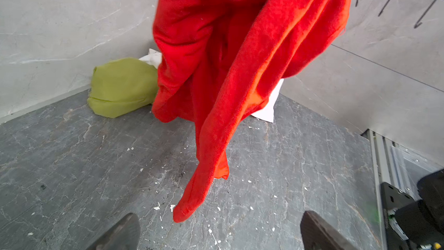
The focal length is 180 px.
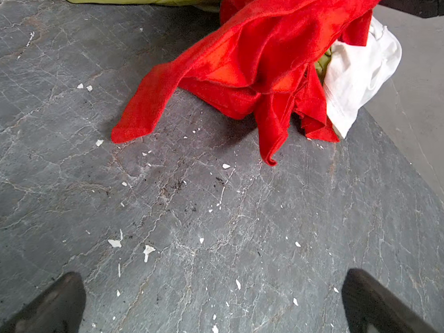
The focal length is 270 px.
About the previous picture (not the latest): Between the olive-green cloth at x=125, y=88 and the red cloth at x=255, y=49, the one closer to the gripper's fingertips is the red cloth.
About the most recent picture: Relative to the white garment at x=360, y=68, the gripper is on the left.
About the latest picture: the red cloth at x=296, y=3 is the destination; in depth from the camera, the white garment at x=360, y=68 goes closer
